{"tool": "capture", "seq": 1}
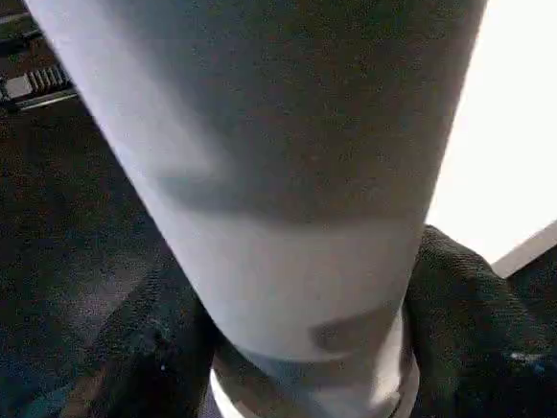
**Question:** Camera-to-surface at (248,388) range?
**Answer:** ~3.4 inches.

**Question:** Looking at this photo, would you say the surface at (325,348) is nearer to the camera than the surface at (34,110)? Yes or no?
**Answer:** Yes.

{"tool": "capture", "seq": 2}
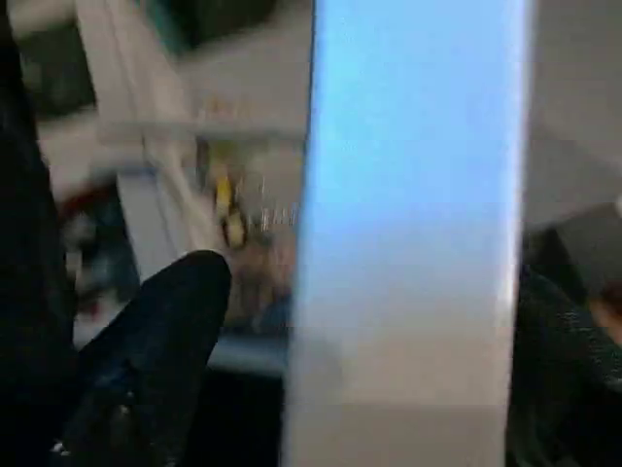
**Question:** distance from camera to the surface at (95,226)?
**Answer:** ~35.6 inches.

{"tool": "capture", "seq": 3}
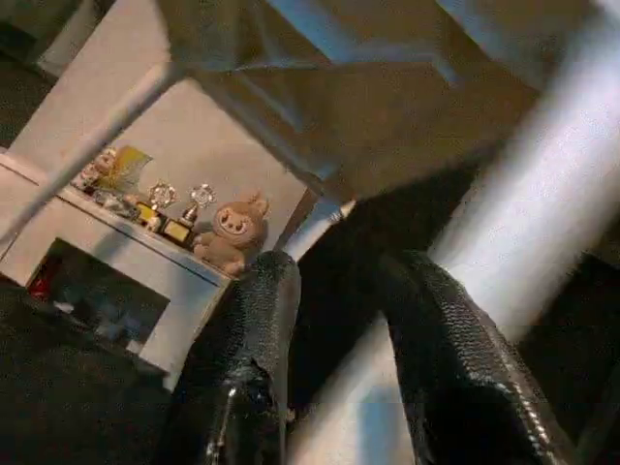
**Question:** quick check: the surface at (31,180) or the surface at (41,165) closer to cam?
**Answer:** The surface at (31,180).

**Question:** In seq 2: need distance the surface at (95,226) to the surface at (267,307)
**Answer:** ~18.0 inches.

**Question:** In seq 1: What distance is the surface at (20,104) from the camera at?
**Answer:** ~10.5 inches.

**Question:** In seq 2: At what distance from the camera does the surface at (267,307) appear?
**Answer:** ~32.9 inches.

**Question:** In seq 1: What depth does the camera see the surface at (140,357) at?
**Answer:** ~2.5 inches.

